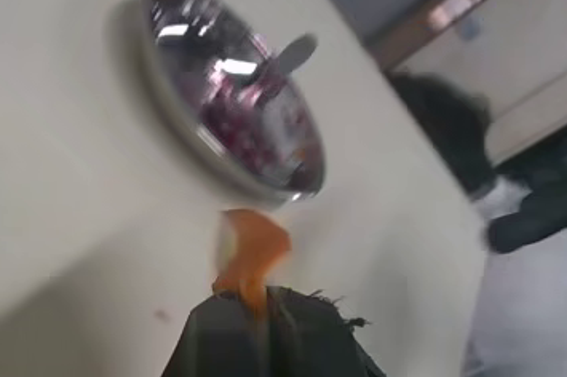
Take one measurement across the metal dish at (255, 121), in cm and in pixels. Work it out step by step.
Physical span ≈ 13.4 cm
Edge pixels: (141, 8), (320, 186)
Span in pixels = sqrt((320 - 141)^2 + (186 - 8)^2) = 252 px
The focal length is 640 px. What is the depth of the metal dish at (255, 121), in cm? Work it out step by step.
Depth = focal length * physical span / span in pixels = 640 * 13.4 / 252 = 34.0 cm
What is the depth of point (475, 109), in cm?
85.4
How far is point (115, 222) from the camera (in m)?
0.253
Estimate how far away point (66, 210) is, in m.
0.234
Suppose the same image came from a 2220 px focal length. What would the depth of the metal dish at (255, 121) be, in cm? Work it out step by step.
Depth = focal length * physical span / span in pixels = 2220 * 13.4 / 252 = 118.0 cm
